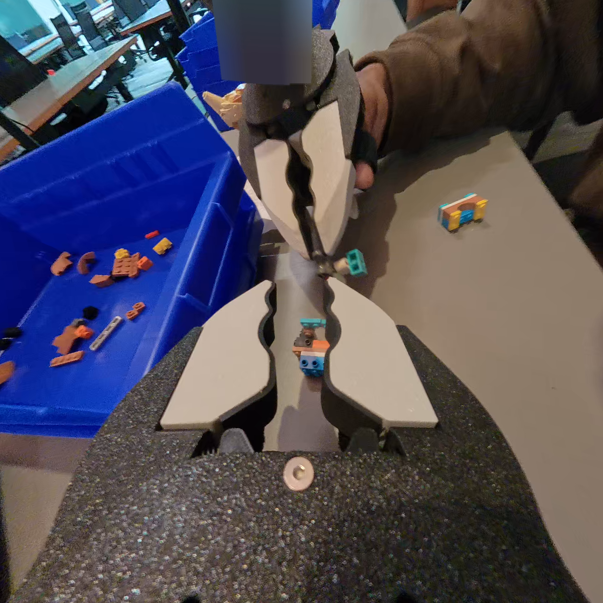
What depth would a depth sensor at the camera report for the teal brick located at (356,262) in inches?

roughly 7 in

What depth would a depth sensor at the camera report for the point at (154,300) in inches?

roughly 9 in

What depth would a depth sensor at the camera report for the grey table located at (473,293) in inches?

roughly 8 in

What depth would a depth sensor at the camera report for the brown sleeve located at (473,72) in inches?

roughly 10 in

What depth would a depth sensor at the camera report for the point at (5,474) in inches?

roughly 9 in

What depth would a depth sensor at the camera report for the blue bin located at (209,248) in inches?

roughly 7 in

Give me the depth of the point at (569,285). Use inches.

roughly 7 in

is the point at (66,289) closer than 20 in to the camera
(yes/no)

yes

